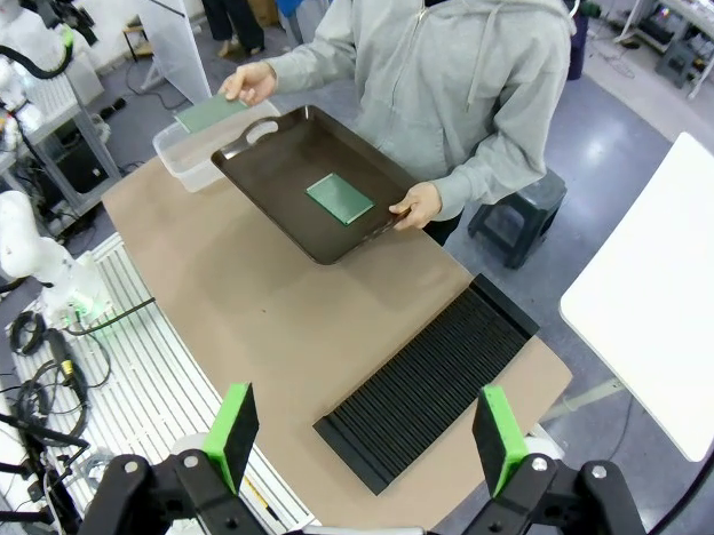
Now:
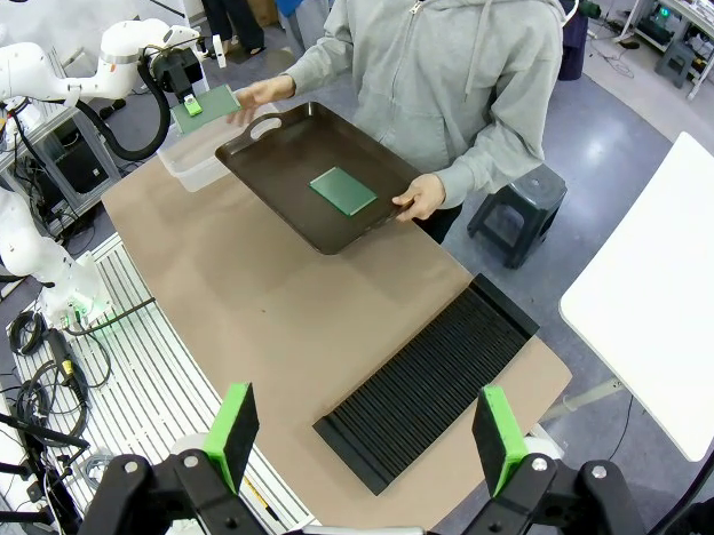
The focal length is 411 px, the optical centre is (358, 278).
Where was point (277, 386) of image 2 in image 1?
[277, 386]
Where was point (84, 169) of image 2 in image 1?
[84, 169]
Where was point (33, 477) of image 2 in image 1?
[34, 477]
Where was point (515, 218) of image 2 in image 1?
[515, 219]
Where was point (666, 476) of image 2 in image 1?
[666, 476]
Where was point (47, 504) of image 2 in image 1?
[47, 504]
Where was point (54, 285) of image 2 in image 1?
[54, 285]
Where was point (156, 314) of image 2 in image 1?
[156, 315]
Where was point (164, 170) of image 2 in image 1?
[164, 171]
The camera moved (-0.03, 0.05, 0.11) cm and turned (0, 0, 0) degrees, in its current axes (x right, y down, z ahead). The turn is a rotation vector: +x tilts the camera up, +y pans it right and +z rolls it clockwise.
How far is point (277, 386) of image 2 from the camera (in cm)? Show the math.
In image 1: (277, 386)
Lens distortion: small
Corrected for the turn = (277, 386) rotated by (0, 0, 0) degrees = (277, 386)
Disparity in x = 277 - 277 = 0 px, too small to triangulate
Depth by eye ≈ 80.2 cm
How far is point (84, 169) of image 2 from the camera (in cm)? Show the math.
In image 1: (84, 169)
Lens distortion: too large to triangulate
Depth by eye ≈ 188.6 cm
